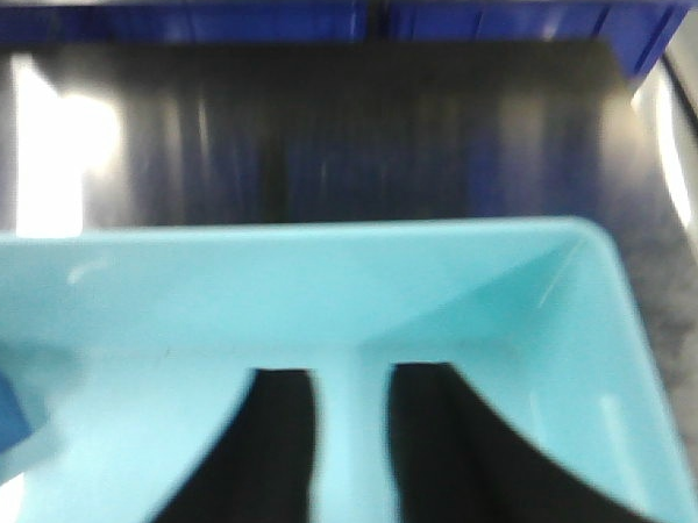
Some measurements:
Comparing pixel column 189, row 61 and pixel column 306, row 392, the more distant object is pixel column 189, row 61.
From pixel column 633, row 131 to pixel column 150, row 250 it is 34.7 centimetres.
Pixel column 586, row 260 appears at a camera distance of 22.9 centimetres.
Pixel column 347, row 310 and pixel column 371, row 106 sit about 20.4 centimetres from each other.
